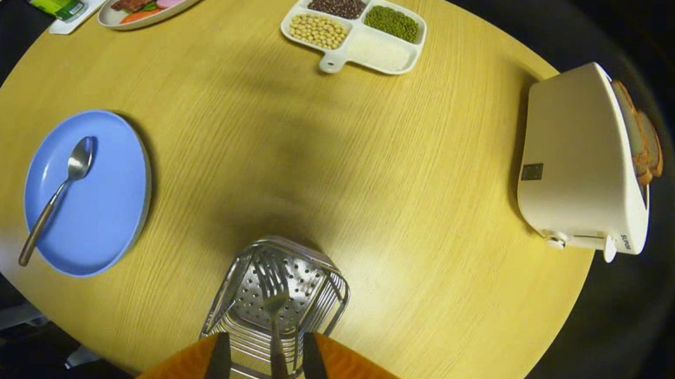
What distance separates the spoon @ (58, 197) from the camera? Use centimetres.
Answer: 21.1 cm.
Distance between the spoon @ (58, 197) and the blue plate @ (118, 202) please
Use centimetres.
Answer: 9.4 cm.
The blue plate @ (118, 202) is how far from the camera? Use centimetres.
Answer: 23.3 cm.
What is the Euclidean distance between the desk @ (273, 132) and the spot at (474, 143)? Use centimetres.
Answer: 22.4 cm.
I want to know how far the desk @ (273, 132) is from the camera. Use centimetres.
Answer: 27.3 cm.
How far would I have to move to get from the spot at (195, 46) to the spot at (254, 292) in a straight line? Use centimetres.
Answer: 33.7 cm.
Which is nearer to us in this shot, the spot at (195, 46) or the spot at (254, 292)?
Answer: The spot at (254, 292).
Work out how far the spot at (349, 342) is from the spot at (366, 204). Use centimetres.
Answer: 15.9 cm.
